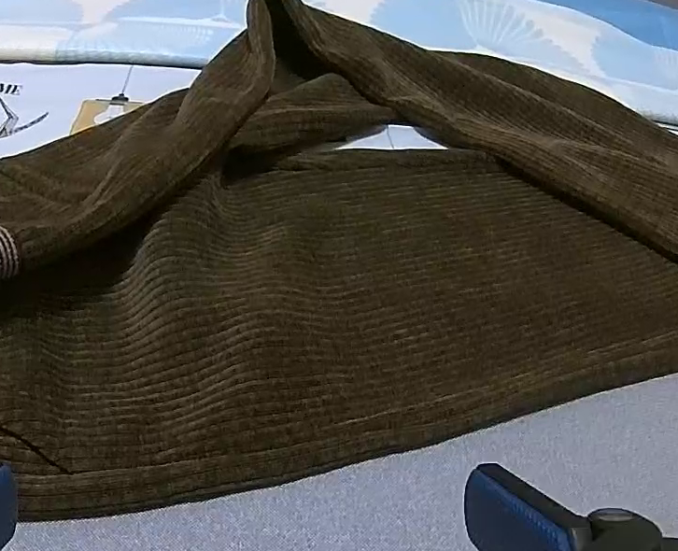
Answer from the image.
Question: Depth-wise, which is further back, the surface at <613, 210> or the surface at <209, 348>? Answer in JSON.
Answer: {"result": "surface at <613, 210>"}

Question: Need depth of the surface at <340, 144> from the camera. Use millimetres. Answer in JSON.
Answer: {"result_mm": 558}

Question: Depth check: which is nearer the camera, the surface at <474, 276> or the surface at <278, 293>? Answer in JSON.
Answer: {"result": "surface at <278, 293>"}

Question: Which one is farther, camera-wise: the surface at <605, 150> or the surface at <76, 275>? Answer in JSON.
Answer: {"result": "surface at <605, 150>"}

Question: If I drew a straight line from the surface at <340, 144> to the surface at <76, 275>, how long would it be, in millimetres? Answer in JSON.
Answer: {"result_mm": 258}

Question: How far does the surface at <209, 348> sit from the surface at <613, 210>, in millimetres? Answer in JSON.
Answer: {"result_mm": 343}

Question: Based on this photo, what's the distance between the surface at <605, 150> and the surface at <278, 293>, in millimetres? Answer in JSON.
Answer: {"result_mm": 348}

